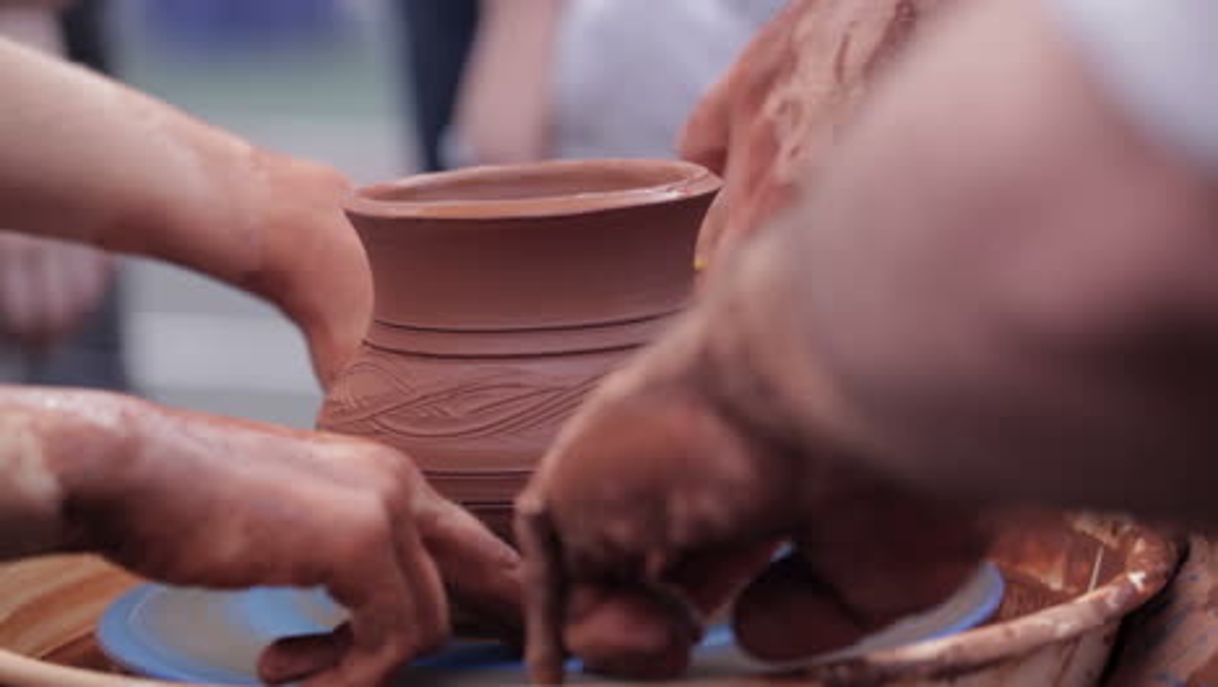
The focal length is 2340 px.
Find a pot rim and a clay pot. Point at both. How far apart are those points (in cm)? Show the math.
Pot rim: at (534, 204), depth ≈ 83.1 cm
Clay pot: at (511, 308), depth ≈ 84.7 cm
Offset across the image ≈ 3.8 cm
Depth offset = 84.7 − 83.1 = 1.6 cm
Total distance = √(offset across the image² + depth offset²) = √(3.8² + 1.6²) = 4.1 cm
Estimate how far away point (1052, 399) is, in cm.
55.8
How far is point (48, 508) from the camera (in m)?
0.740
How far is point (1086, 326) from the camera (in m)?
0.546
